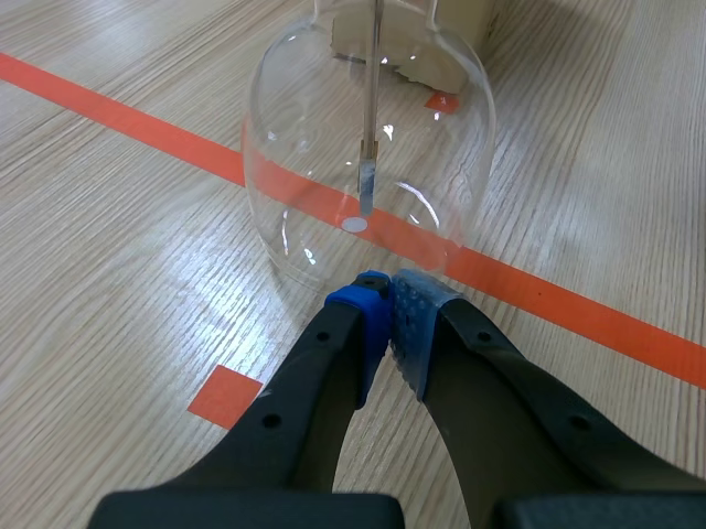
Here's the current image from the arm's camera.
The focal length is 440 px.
From where the picture was taken, point [667, 147] is about 0.25 meters away.
The segment joining point [136, 52] and point [481, 297] has a length of 0.27 meters.
The camera is separated from point [547, 428] by 0.08 meters.
